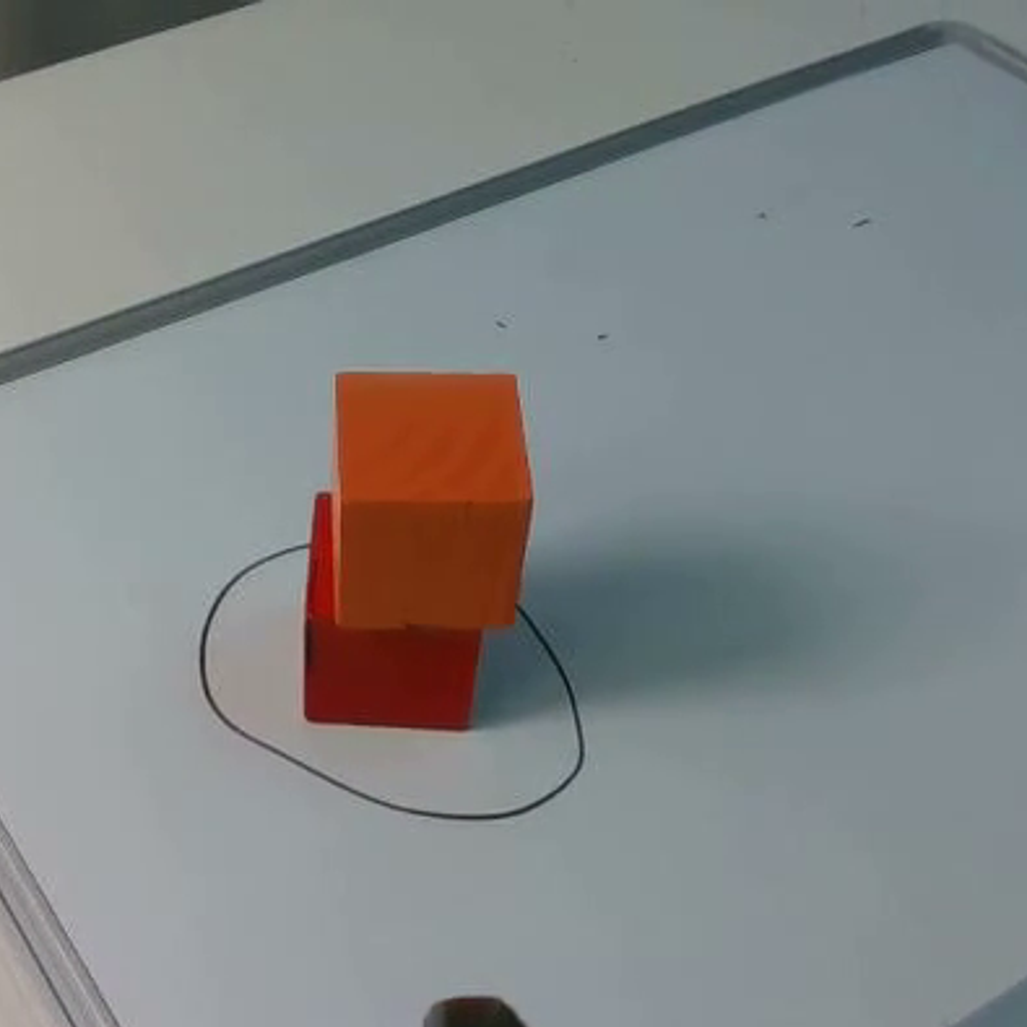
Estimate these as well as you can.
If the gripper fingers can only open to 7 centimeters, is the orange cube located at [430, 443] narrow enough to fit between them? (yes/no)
yes

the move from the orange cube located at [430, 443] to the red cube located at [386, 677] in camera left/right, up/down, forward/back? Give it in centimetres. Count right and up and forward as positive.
-0.9, -6.1, 4.9

